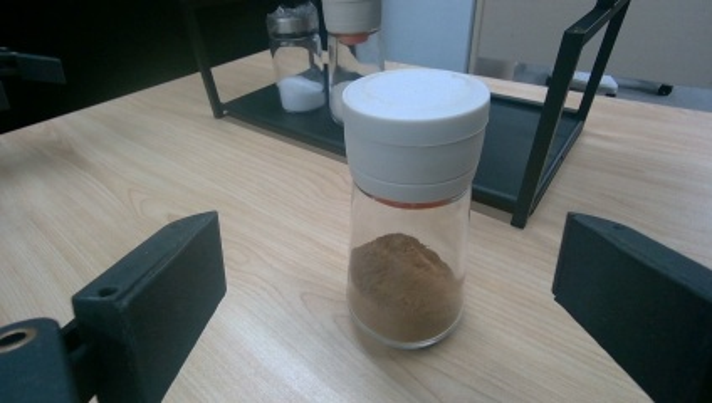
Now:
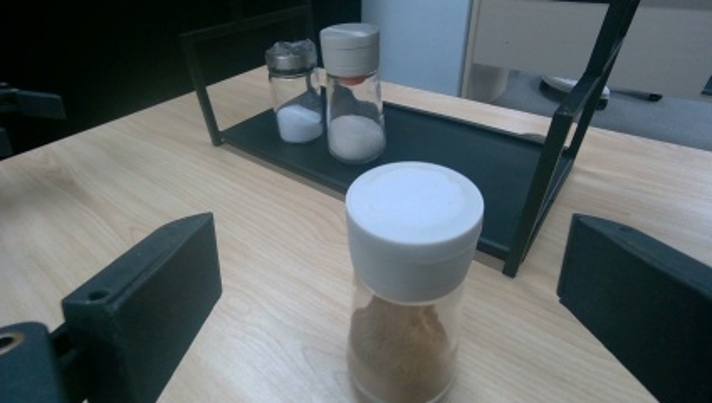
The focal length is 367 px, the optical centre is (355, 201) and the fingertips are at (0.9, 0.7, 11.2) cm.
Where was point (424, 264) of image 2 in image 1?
[427, 146]
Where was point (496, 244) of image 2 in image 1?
[502, 194]
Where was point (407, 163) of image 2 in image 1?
[407, 71]
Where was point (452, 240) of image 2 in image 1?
[458, 117]
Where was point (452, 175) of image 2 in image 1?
[455, 74]
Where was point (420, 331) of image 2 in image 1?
[424, 263]
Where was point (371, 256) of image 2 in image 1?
[369, 144]
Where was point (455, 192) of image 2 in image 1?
[459, 83]
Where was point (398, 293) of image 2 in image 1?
[398, 189]
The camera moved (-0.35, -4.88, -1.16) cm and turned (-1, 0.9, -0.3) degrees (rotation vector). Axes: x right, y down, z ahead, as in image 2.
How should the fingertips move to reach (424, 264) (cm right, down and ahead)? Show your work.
In image 1: (427, 146)
Lens distortion: small
Without the rotation = (427, 146) rotated by (1, -0.9, 0.3) degrees = (422, 140)
Disparity in y = 140 - 264 = -124 px
Pixels from centre = 140 - 201 = -61 px
Depth = (focal length * move down - pixels from centre * move ahead) / disparity = (367 * (-4.88) - (-61) * (-1.16)) / (-124) = (-1790.96 - 70.76) / (-124) = -1861.72 / (-124) = 15.0 cm
Right of the camera = (x - centre x) * depth / focal length = (424 - 355) * 15.0 / 367 = 2.8 cm
Down from the camera = (y - centre y) * depth / focal length = (264 - 201) * 15.0 / 367 = 2.6 cm
Offset = (right, down, depth) - fingertips = (2.8, 2.6, 15.0) - (0.9, 0.7, 11.2) = (1.9, 1.9, 3.8) cm
Between the fingers? no
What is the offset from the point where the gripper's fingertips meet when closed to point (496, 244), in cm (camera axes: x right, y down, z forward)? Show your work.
In image 1: (502, 194)
Lens distortion: small
Without the rotation = (502, 194) rotated by (1, -0.9, 0.3) degrees = (495, 188)
Disparity in y = 188 - 244 = -56 px
Pixels from centre = 188 - 201 = -13 px
Depth = (focal length * move down - pixels from centre * move ahead) / disparity = (367 * (-4.88) - (-13) * (-1.16)) / (-56) = (-1790.96 - 15.08) / (-56) = -1806.04 / (-56) = 32.3 cm
Right of the camera = (x - centre x) * depth / focal length = (496 - 355) * 32.3 / 367 = 12.4 cm
Down from the camera = (y - centre y) * depth / focal length = (244 - 201) * 32.3 / 367 = 3.8 cm
Offset = (right, down, depth) - fingertips = (12.4, 3.8, 32.3) - (0.9, 0.7, 11.2) = (11.5, 3.1, 21.1) cm
Between the fingers? no
